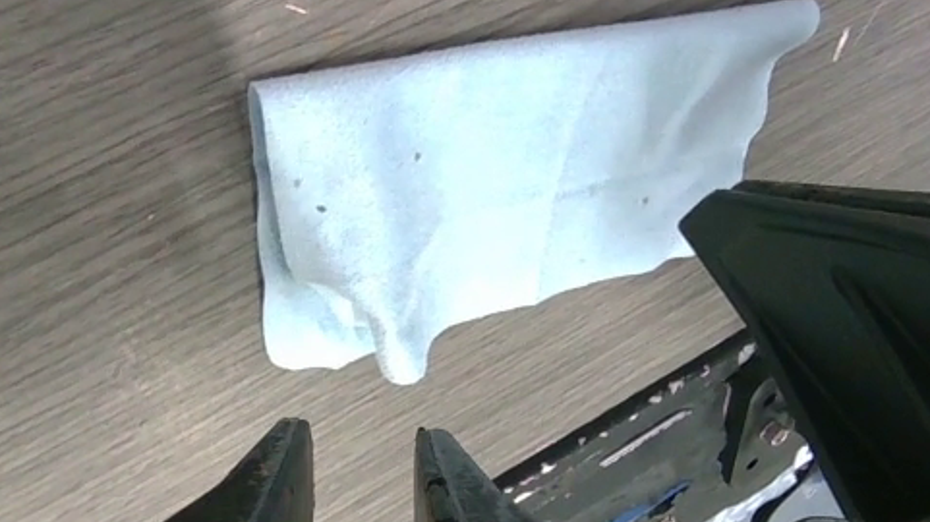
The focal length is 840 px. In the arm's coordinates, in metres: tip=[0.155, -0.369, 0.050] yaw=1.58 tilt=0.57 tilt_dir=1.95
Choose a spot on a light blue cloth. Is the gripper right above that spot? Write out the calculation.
Light blue cloth: pixel (484, 171)
Going straight down, the gripper lands at: (275, 338)
Error right in the picture ≈ 0.047 m
Error up in the picture ≈ 0.028 m
Picture right, in the arm's axes = (cos(yaw), sin(yaw)) = (cos(1.58), sin(1.58)) = (-0.009, 1.000)
Picture up, in the arm's axes = (-sin(yaw), cos(yaw)) = (-1.000, -0.009)
Move = error right × picture right + error up × picture up = 0.047 × (-0.009, 1.000) + 0.028 × (-1.000, -0.009) = (-0.028, 0.047) m
New position = tip + move = (0.155, -0.369) + (-0.028, 0.047) = (0.127, -0.322) m
Distance to move = √((-0.028)² + 0.047²) = 0.055 m
Lined up (within 0.02 m)? 0.055 ≥ 0.02, so no
